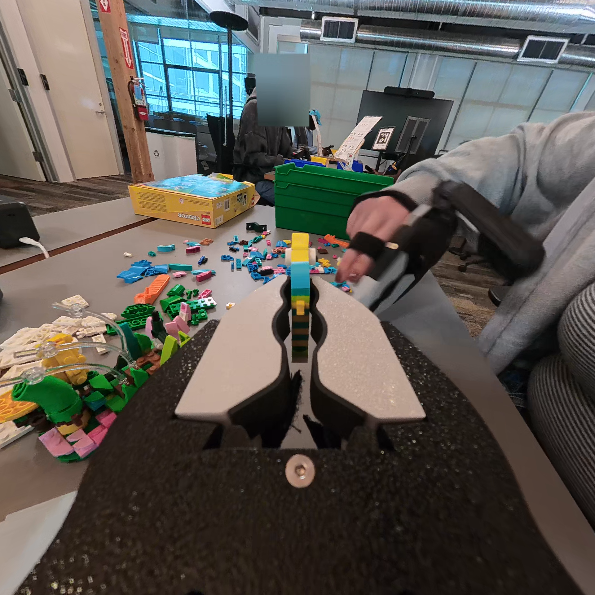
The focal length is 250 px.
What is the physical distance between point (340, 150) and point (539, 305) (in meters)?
2.615

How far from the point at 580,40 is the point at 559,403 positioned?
7.677 m

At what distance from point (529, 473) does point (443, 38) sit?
23.099ft

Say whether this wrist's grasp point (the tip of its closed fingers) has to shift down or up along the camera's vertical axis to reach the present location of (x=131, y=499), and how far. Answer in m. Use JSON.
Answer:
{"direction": "down", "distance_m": 0.046}

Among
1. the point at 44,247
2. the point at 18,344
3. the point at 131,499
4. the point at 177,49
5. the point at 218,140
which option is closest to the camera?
the point at 131,499

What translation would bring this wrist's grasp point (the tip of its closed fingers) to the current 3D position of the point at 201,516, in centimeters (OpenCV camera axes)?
(-1.7, 4.7, -10.0)

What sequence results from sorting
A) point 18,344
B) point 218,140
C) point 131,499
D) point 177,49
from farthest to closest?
1. point 177,49
2. point 218,140
3. point 18,344
4. point 131,499

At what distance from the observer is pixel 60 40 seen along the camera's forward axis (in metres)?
3.164

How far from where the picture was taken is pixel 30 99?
296.2cm

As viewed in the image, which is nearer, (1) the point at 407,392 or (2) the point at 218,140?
(1) the point at 407,392

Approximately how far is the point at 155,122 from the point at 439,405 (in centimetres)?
610.9

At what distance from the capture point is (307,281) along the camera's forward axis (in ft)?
0.349

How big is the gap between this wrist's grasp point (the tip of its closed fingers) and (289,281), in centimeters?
2.5

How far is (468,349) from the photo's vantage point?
0.950ft

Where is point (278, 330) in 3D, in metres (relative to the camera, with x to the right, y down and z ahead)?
(-0.007, 0.013, 0.095)

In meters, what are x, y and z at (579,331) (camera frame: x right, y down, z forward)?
(0.226, 0.027, 0.200)

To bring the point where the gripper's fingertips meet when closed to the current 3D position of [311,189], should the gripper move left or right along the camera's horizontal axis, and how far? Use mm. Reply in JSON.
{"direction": "right", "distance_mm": 30}

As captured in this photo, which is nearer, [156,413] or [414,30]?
[156,413]

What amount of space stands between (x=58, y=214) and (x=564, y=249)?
0.782 m

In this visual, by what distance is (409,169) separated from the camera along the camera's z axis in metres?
0.329

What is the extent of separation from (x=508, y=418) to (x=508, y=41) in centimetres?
725.7

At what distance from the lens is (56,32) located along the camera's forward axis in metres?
3.117

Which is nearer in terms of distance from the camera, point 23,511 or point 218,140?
point 23,511

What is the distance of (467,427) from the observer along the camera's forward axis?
6.1 cm

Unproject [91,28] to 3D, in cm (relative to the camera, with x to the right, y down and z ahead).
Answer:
(-285.9, -372.9, 346.6)

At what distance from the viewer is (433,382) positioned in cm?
7.2

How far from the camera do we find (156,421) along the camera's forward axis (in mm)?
62
